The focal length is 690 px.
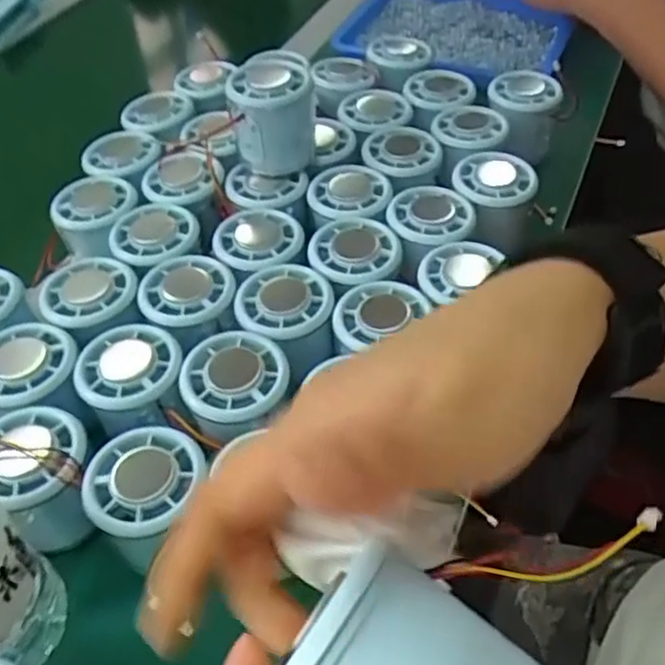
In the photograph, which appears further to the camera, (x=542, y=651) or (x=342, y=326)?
(x=542, y=651)

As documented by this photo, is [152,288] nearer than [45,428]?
No

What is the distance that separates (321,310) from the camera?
39.4cm

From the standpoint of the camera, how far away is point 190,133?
1.687 ft

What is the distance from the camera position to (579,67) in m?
0.704

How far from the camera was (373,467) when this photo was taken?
5.56 inches

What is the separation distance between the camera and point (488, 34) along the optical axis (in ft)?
2.334

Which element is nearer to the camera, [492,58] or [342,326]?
[342,326]

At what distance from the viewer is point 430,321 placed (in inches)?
8.36

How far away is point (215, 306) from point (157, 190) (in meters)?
0.132

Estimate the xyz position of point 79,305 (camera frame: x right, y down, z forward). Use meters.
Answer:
(-0.148, -0.016, 0.401)

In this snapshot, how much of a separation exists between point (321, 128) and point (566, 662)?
1.363 feet

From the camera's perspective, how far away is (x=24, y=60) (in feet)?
2.669

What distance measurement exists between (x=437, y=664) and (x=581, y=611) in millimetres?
381

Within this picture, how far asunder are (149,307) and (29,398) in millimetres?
82

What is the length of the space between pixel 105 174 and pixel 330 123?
0.169 meters

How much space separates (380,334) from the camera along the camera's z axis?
37.5cm

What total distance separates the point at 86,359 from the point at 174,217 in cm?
12.5

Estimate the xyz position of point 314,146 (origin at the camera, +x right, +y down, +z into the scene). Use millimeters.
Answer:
(-12, -132, 488)

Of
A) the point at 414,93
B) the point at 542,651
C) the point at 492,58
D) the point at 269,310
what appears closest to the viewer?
the point at 269,310

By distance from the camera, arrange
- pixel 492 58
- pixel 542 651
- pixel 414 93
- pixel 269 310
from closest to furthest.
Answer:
1. pixel 269 310
2. pixel 542 651
3. pixel 414 93
4. pixel 492 58

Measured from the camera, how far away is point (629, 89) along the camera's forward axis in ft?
2.217

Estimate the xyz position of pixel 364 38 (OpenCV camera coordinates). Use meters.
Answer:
(0.032, -0.295, 0.690)
